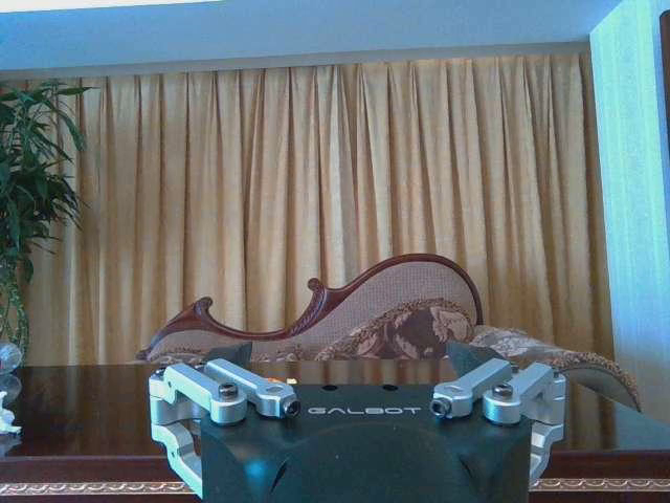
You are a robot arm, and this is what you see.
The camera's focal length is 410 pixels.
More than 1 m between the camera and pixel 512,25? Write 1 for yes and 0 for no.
1
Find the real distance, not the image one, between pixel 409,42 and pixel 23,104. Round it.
~2.1 m
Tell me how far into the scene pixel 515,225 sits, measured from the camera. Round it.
~2.6 m
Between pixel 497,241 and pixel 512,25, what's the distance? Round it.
~1.2 m
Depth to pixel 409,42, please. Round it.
~2.3 m
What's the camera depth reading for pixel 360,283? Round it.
~2.1 m
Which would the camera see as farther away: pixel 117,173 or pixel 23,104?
pixel 117,173
